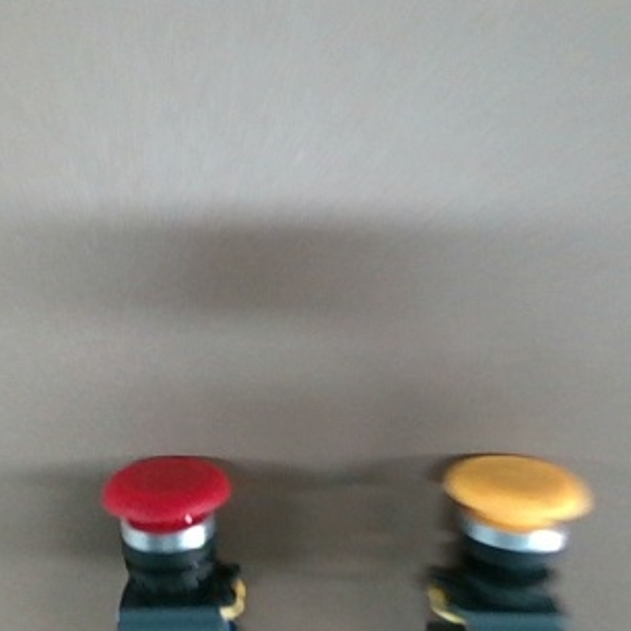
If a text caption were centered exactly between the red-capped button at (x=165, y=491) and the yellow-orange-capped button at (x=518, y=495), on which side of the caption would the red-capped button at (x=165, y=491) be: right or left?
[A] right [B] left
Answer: B
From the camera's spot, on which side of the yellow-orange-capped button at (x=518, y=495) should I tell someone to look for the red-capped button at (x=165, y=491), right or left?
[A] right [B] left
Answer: B
